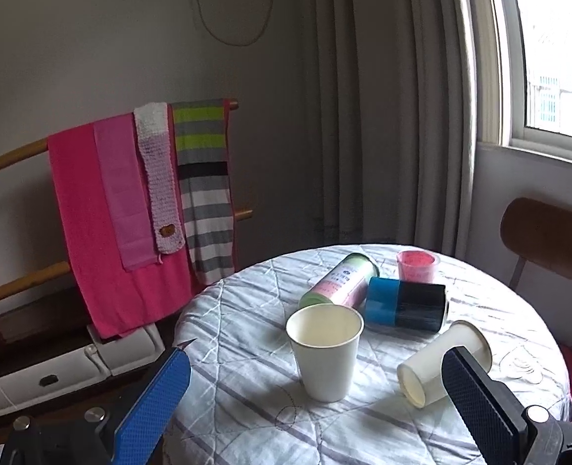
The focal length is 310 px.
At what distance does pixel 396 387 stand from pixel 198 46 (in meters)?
1.555

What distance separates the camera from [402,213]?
1.104 metres

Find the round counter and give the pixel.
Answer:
[369,454]

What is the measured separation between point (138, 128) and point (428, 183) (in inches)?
41.17

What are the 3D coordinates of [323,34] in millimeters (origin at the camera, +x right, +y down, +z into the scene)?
(148, -923, 1193)

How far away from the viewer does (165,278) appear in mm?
1130

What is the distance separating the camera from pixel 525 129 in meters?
0.796

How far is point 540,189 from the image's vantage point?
69.9 centimetres

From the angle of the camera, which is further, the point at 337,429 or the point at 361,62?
the point at 361,62

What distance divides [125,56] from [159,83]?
0.764 feet

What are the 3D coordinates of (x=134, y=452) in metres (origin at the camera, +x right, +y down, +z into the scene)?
(-0.046, 0.060, 0.062)

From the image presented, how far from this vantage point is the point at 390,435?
0.758ft

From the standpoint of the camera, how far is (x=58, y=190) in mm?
864

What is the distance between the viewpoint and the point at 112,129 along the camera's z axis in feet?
3.084

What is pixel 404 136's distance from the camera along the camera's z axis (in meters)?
1.002

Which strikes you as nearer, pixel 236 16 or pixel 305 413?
pixel 305 413

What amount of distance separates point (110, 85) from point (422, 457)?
156.3 cm

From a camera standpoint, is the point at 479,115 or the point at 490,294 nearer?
the point at 490,294
